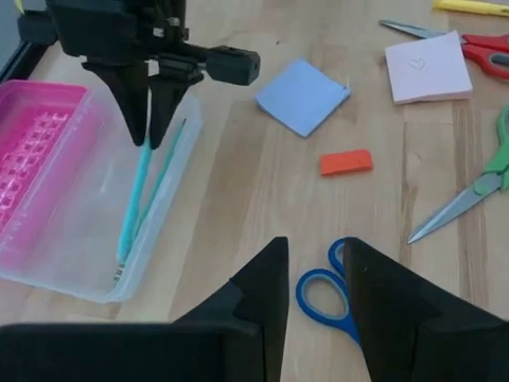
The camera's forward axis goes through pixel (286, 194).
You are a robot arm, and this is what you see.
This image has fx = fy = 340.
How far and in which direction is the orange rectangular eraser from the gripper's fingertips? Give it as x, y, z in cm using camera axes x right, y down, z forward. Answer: (4.7, -4.9, 21.8)
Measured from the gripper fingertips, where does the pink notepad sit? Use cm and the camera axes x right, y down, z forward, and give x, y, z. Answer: (13.8, -15.9, 25.2)
